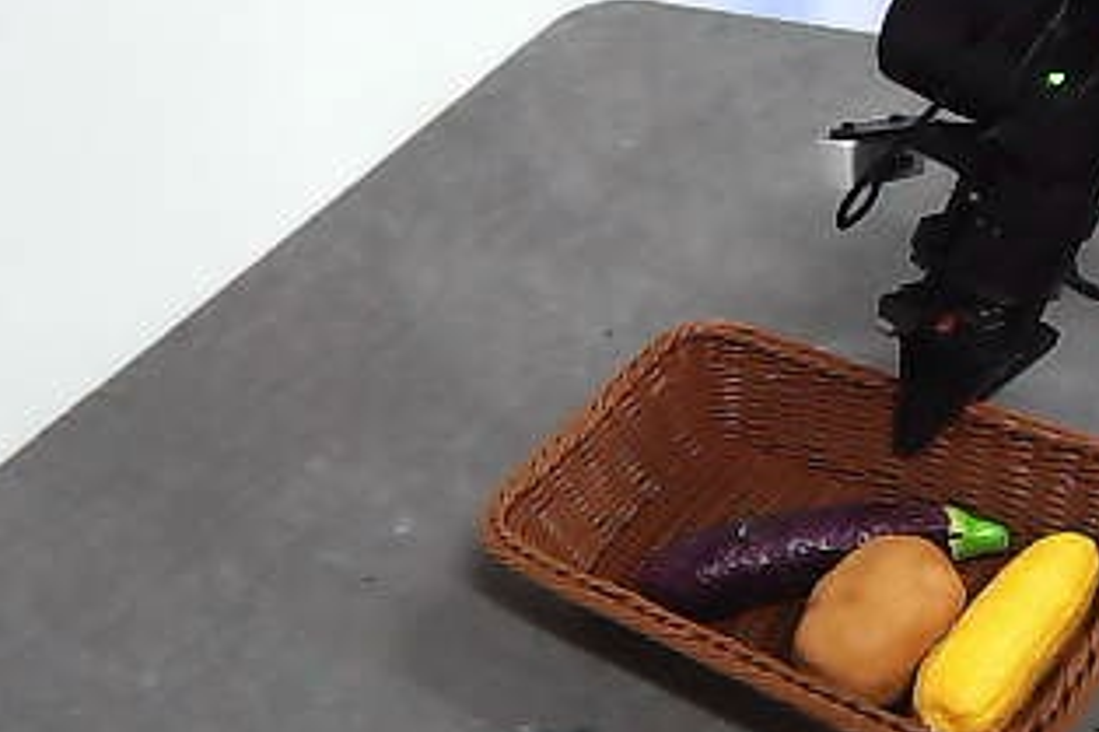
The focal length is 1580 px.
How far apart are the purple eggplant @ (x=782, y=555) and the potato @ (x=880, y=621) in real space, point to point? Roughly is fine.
about 7 centimetres
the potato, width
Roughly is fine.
about 6 centimetres
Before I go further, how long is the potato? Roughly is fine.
about 8 centimetres
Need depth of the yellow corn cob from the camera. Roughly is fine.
about 65 centimetres
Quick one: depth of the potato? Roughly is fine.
about 67 centimetres
